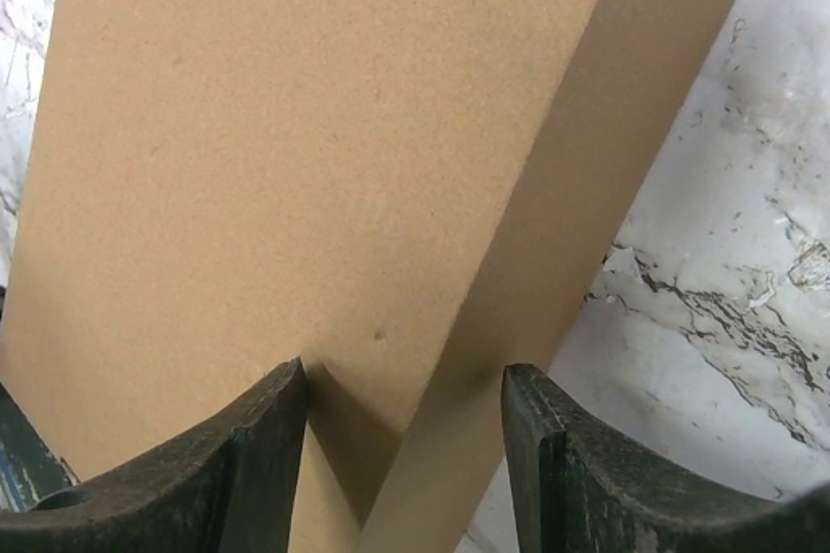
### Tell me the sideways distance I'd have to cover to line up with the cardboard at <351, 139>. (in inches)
left by 0.4 in

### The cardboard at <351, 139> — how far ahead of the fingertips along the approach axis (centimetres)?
3.1 cm

